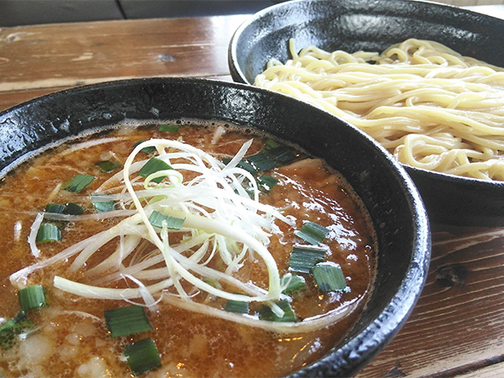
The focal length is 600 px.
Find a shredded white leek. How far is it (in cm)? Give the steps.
Pixel: (184, 247)
Opposite edges: (33, 227), (350, 307)
Size in the image = √((350 - 33)² + (307 - 227)²) = 327 px
Actual size ≈ 10.8 cm
Distance = focal length · actual size / size in the image = 600 · 10.8 / 327 = 19.8 cm
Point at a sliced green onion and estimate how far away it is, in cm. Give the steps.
Pixel: (127, 321)
Opposite edges: (107, 321), (148, 320)
Size in the image = √((148 - 107)² + (321 - 320)²) = 41 px
Actual size ≈ 1.2 cm
Distance = focal length · actual size / size in the image = 600 · 1.2 / 41 = 17.6 cm
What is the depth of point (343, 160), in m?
0.233
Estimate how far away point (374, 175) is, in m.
0.215
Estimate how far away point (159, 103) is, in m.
0.260
